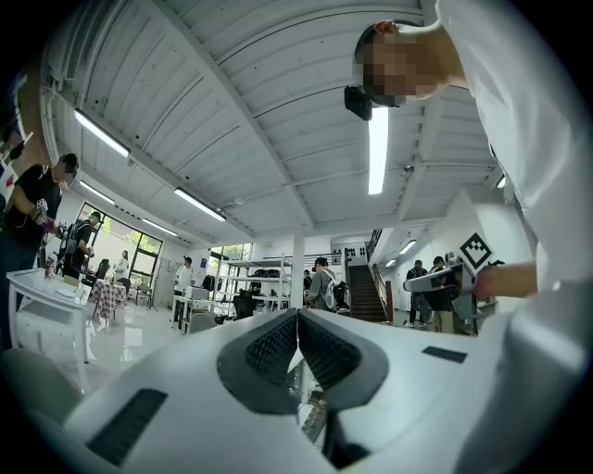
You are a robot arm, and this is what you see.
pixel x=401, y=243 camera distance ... 4.1 metres
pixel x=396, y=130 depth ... 1.3 metres
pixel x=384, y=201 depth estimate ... 2.6 metres
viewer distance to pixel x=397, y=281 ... 4.6 metres
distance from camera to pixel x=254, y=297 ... 2.8 metres
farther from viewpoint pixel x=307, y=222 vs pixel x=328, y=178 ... pixel x=307, y=222
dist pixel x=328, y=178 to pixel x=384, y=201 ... 1.4 metres
